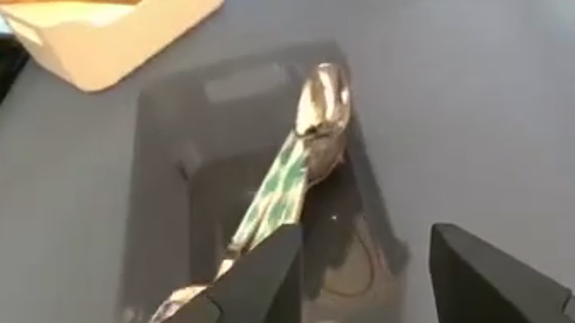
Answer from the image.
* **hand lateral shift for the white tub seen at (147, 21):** left by 0.16 metres
